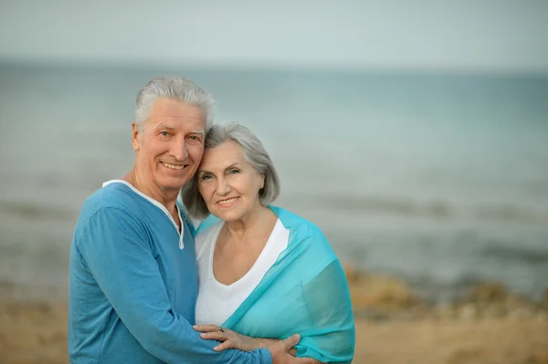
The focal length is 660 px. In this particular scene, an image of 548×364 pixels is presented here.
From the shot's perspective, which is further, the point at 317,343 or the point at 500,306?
the point at 500,306

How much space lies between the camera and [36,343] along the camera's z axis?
5.83 m

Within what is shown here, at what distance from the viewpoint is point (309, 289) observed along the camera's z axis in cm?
244

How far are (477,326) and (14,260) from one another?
228 inches

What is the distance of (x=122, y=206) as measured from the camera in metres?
2.12

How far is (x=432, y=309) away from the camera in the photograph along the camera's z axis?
775 cm

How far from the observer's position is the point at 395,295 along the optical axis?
7.71 m

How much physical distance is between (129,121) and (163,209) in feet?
35.6

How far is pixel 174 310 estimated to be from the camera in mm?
2299

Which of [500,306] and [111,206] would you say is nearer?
[111,206]

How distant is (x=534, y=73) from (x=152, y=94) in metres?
10.7

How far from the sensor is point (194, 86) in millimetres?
2312

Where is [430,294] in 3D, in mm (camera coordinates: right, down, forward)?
(1961, 1406, 8297)

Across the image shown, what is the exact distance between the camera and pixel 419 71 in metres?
11.6

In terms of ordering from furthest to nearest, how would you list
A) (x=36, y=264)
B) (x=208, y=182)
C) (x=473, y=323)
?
(x=36, y=264) → (x=473, y=323) → (x=208, y=182)

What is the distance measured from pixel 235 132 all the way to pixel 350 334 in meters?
0.88

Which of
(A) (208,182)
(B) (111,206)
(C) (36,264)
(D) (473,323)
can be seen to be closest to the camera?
(B) (111,206)

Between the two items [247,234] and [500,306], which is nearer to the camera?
[247,234]

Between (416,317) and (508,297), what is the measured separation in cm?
158

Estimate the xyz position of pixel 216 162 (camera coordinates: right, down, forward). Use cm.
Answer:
(-21, -7, 247)

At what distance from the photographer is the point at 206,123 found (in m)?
2.38

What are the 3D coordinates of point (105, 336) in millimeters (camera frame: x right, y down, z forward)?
(-558, 511, 2193)

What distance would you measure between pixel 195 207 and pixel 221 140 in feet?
1.17
